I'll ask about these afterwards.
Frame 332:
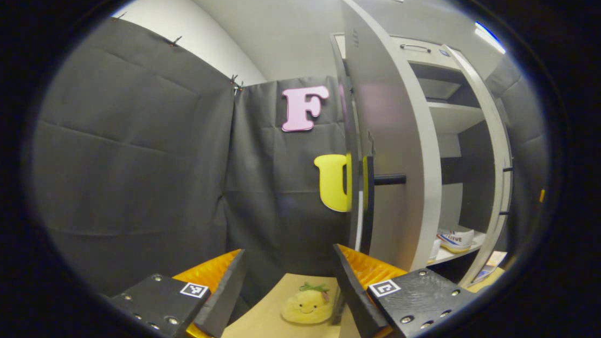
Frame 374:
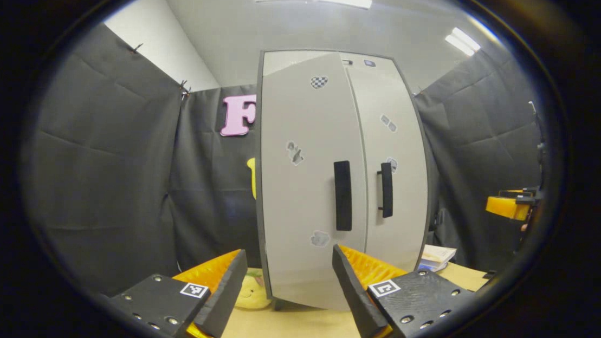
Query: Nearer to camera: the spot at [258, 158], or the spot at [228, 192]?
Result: spot at [258, 158]
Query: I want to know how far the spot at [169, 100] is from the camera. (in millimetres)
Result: 196
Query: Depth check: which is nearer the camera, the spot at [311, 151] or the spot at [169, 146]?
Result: spot at [311, 151]
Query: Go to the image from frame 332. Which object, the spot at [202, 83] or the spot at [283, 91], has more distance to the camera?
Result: spot at [283, 91]
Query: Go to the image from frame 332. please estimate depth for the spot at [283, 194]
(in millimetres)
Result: 212
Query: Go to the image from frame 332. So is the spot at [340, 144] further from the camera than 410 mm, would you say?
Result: no
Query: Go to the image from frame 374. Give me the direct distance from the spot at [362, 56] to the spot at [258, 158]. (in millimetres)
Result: 153
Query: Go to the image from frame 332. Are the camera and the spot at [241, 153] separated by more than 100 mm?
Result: yes
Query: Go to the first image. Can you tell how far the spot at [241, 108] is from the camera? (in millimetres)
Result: 241
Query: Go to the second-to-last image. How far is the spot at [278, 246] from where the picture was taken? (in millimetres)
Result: 202
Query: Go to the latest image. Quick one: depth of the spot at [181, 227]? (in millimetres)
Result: 190
